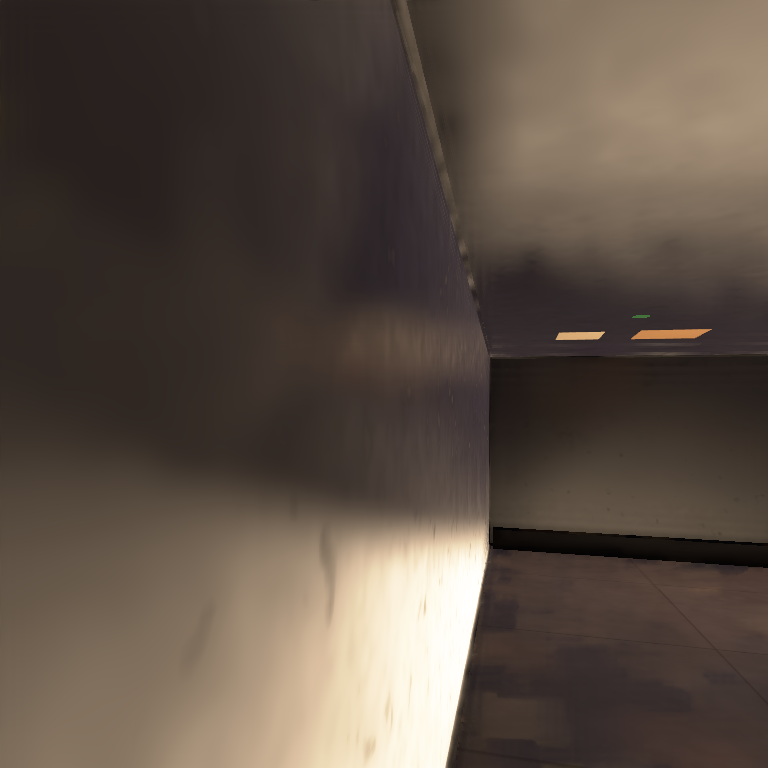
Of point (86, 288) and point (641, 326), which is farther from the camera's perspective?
point (641, 326)

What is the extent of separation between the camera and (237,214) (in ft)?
0.598

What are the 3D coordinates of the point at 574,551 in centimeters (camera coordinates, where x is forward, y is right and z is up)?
(218.6, 77.3, -67.9)

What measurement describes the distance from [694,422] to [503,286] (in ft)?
4.664

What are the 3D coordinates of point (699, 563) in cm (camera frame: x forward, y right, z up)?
(207.4, 121.4, -69.1)

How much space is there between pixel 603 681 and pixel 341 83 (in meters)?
1.166

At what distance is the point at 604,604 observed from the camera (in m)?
1.546

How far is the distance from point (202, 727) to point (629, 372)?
2371 millimetres

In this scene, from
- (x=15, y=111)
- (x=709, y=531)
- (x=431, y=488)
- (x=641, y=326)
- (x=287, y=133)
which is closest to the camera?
(x=15, y=111)

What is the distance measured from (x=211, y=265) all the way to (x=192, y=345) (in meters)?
0.027

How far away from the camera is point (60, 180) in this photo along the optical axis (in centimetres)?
11.1

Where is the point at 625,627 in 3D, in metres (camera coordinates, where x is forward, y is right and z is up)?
(1.364, 0.611, -0.616)

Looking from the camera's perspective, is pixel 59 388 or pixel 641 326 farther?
pixel 641 326

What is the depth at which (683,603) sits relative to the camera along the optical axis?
1.571 m

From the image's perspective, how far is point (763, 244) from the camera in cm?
93.8

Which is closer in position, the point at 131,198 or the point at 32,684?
the point at 32,684

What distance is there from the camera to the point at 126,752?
13.0cm

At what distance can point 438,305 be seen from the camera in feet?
2.272

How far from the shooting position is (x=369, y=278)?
0.353 metres

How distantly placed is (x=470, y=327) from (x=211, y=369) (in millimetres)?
1119

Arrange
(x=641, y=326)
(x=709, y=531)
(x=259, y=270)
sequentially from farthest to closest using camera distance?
1. (x=709, y=531)
2. (x=641, y=326)
3. (x=259, y=270)

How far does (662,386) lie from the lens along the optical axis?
2230 mm

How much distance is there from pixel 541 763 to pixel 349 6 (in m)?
0.948
